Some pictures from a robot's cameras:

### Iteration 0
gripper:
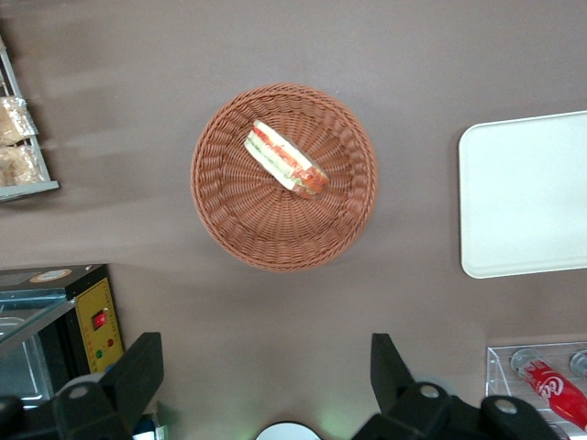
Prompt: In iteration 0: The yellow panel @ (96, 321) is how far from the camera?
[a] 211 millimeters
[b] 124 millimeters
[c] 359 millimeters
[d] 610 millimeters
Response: d


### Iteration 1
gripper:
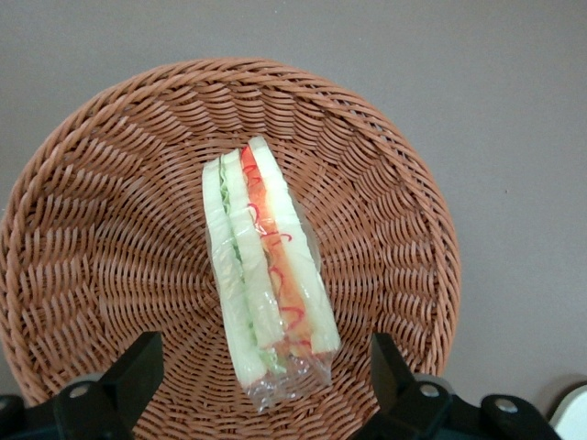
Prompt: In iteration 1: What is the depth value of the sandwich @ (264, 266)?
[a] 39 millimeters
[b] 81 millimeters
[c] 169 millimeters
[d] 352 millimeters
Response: c


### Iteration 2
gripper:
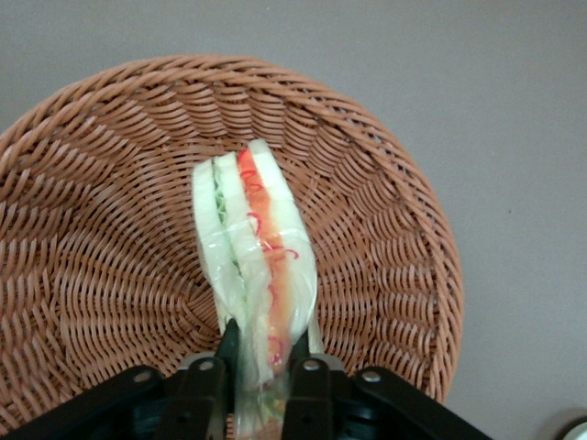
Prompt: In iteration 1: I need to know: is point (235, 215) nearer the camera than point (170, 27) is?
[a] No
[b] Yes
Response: b

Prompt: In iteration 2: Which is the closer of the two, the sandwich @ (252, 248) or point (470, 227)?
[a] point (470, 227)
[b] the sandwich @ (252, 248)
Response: b

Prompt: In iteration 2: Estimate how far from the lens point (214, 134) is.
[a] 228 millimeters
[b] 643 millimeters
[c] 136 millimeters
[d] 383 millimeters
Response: a

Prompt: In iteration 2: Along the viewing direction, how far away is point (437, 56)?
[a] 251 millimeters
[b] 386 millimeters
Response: a

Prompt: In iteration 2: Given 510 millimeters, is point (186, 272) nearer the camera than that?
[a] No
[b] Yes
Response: b

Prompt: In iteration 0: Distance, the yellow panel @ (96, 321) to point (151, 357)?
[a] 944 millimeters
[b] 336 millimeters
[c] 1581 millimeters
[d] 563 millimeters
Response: d

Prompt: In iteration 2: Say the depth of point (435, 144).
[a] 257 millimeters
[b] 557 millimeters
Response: a

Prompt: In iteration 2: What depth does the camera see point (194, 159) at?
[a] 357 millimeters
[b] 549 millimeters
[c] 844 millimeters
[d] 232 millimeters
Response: d

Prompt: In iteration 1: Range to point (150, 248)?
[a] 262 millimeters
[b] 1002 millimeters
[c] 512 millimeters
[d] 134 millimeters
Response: a

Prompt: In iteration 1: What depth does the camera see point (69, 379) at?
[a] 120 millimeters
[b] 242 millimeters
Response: b

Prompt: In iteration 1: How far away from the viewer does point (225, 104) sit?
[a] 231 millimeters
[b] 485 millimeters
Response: a

